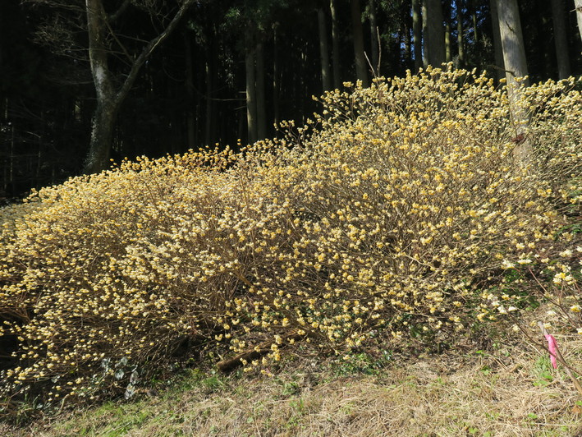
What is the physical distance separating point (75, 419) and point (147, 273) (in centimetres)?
127

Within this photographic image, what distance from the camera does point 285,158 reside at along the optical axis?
4.43 metres

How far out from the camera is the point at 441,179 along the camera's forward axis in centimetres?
301

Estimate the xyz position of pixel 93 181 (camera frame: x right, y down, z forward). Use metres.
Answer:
(-2.50, -0.47, 5.47)

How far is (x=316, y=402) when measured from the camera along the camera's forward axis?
2785 mm

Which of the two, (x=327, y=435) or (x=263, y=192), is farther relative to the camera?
(x=263, y=192)

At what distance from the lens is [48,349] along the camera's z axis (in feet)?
13.2

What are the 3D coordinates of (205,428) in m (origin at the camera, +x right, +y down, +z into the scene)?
(-0.57, 1.40, 2.88)

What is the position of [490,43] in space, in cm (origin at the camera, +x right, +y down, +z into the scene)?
(726, -638, 1575)

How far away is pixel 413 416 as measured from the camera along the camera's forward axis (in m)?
2.44

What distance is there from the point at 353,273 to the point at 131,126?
1169cm

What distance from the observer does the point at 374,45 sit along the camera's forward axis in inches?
491

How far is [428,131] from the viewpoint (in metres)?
3.41

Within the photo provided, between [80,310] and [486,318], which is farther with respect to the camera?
[80,310]

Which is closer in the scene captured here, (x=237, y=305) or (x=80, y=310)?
(x=237, y=305)

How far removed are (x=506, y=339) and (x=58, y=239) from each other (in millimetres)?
4133

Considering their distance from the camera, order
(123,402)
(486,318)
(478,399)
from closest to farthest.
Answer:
(478,399), (486,318), (123,402)

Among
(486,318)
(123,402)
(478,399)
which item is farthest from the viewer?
(123,402)

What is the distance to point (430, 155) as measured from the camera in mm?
3301

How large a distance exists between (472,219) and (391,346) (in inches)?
42.3

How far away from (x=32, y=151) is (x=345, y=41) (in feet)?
35.9

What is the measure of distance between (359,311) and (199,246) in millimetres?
1344

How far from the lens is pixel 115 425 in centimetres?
322
